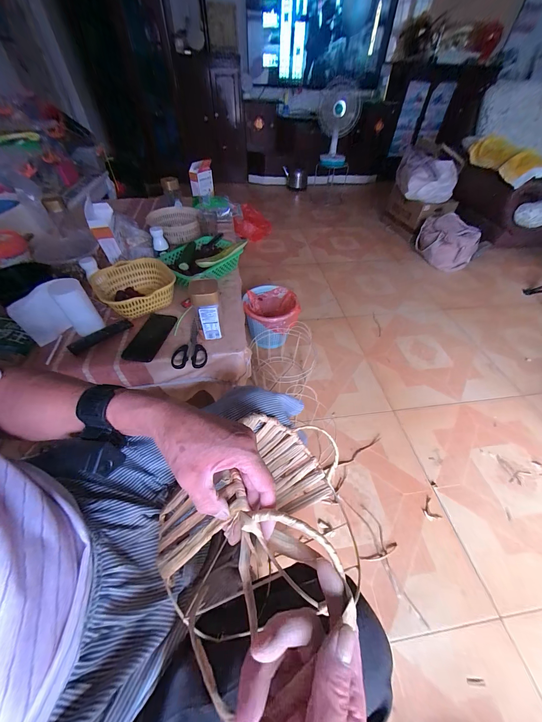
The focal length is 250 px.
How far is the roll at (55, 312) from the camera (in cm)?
59.8
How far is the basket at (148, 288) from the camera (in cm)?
71.6
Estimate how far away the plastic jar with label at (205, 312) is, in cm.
60.0
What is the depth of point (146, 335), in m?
0.64
